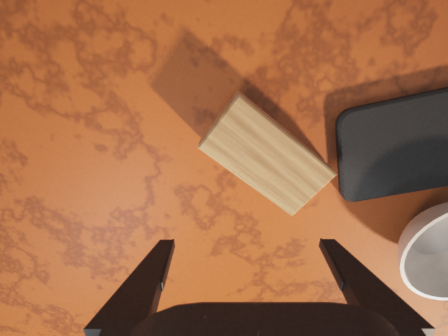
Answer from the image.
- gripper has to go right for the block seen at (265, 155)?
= yes
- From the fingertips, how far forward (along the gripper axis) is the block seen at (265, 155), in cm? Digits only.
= 5.7
